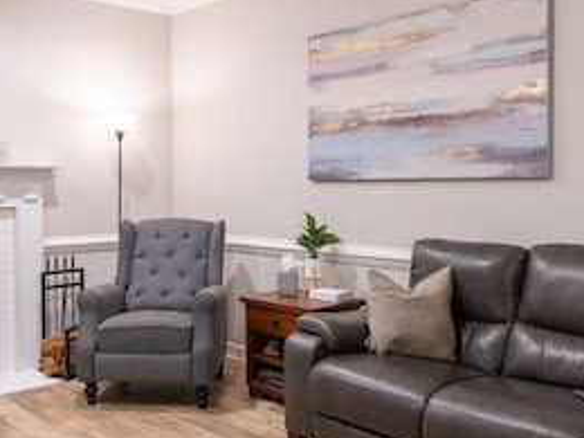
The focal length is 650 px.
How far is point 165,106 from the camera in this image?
5.20 m

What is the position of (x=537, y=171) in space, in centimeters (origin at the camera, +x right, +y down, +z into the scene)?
(115, -23, 323)

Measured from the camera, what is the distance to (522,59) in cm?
323

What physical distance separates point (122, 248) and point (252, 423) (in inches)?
59.6

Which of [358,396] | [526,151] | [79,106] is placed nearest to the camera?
[358,396]

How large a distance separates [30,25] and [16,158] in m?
0.93

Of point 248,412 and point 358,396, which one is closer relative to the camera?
point 358,396

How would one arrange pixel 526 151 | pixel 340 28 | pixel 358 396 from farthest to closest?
pixel 340 28, pixel 526 151, pixel 358 396

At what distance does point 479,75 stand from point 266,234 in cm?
183

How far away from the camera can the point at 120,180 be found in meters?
4.91

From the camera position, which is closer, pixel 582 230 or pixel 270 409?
pixel 582 230

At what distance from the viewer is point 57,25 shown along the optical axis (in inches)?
178

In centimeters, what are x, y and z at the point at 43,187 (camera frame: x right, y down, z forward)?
(-177, -23, 448)

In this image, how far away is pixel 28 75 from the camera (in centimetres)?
438

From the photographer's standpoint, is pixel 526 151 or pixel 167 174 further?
pixel 167 174

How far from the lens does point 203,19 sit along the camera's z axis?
493 cm

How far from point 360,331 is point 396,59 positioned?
156 cm

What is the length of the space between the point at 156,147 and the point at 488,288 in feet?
9.93

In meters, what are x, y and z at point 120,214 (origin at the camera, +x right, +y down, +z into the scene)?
(-1.33, -0.04, 4.91)

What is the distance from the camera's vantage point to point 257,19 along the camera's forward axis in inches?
178

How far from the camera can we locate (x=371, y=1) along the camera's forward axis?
12.6ft

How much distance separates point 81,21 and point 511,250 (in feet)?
11.2

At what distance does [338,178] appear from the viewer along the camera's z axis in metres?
4.03
